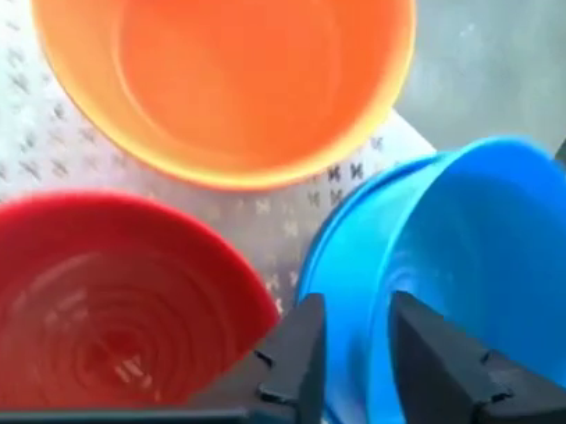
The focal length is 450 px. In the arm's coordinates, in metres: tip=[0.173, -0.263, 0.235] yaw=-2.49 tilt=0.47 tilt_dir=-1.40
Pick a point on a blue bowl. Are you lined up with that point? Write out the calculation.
Blue bowl: pixel (491, 262)
Going straight down, the gripper lands at: (292, 284)
Offset right in the image ≈ 0.066 m
Offset up in the image ≈ 0.011 m
Image right, in the arm's axes = (cos(yaw), sin(yaw)) = (cos(-2.49), sin(-2.49)) = (-0.795, -0.606)
Image up, in the arm's axes = (-sin(yaw), cos(yaw)) = (0.606, -0.795)
Move = offset right * image right + offset up * image up = 0.066 * (-0.795, -0.606) + 0.011 * (0.606, -0.795) = (-0.046, -0.049) m
Goal = tip + move = (0.173, -0.263) + (-0.046, -0.049) = (0.127, -0.312) m
Distance to move = sqrt((-0.046)^2 + (-0.049)^2) = 0.067 m
Lined up (within 0.02 m)? 0.067 >= 0.02, so no
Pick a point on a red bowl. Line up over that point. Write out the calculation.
Red bowl: pixel (61, 316)
Going straight down, the gripper lands at: (292, 284)
Offset right in the image ≈ -0.091 m
Offset up in the image ≈ -0.010 m
Image right, in the arm's axes = (cos(yaw), sin(yaw)) = (cos(-2.49), sin(-2.49)) = (-0.795, -0.606)
Image up, in the arm's axes = (-sin(yaw), cos(yaw)) = (0.606, -0.795)
Move = offset right * image right + offset up * image up = -0.091 * (-0.795, -0.606) + (-0.010) * (0.606, -0.795) = (0.066, 0.063) m
Goal = tip + move = (0.173, -0.263) + (0.066, 0.063) = (0.239, -0.200) m
Distance to move = sqrt(0.066^2 + 0.063^2) = 0.091 m
Already lined up (within 0.02 m)? 0.091 >= 0.02, so no
